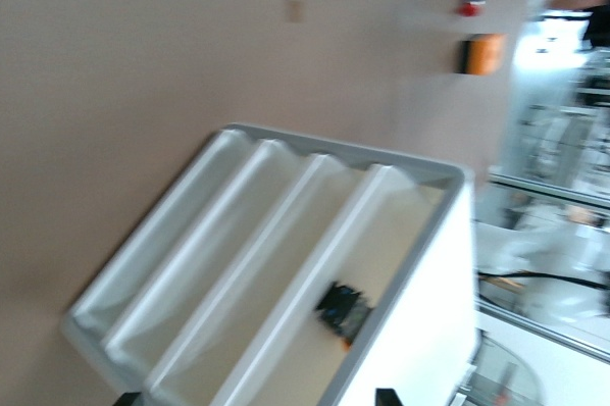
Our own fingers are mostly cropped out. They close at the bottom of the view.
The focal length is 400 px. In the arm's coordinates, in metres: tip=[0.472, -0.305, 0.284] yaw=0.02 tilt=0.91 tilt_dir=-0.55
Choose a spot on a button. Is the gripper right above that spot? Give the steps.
Button: pixel (342, 310)
Where the gripper would land: (24, 211)
Offset right in the image ≈ 0.145 m
Offset up in the image ≈ -0.073 m
Image right, in the arm's axes = (cos(yaw), sin(yaw)) = (cos(0.02), sin(0.02)) = (1.000, 0.020)
Image up, in the arm's axes = (-sin(yaw), cos(yaw)) = (-0.020, 1.000)
Move = offset right × image right + offset up × image up = 0.145 × (1.000, 0.020) + (-0.073) × (-0.020, 1.000) = (0.146, -0.070) m
Goal = tip + move = (0.472, -0.305) + (0.146, -0.070) = (0.618, -0.375) m
Distance to move = √(0.146² + (-0.070)²) = 0.162 m
Lined up (within 0.02 m)? 0.162 ≥ 0.02, so no
